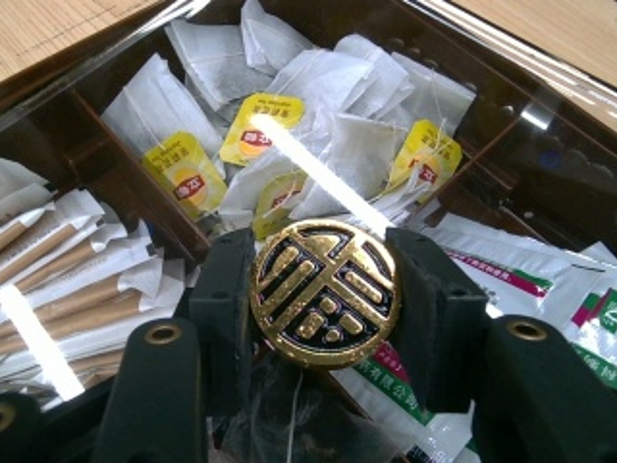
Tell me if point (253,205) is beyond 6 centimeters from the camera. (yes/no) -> Yes.
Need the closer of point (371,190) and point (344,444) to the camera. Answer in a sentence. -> It's point (344,444).
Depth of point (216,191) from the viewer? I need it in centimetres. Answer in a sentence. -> It's roughly 16.0 centimeters from the lens.
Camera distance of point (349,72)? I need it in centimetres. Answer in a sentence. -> It's about 16.2 centimeters away.
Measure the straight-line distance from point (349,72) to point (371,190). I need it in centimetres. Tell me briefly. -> About 4.6 centimeters.
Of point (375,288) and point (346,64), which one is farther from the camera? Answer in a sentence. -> It would be point (346,64).
